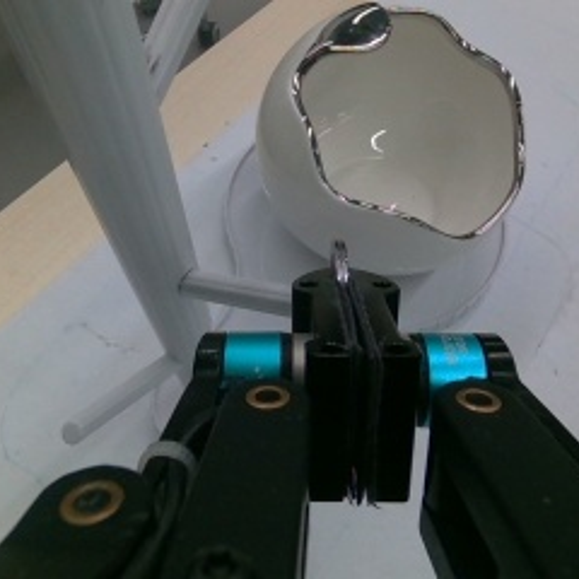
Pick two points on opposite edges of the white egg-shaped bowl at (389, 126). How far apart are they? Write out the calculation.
True size ≈ 12.8 cm
Edge pixels: (264, 101), (521, 177)
Size in the image = √((521 - 264)² + (177 - 101)²) = 268 px
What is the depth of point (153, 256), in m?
0.127
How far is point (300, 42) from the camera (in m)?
0.230
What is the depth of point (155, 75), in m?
0.100
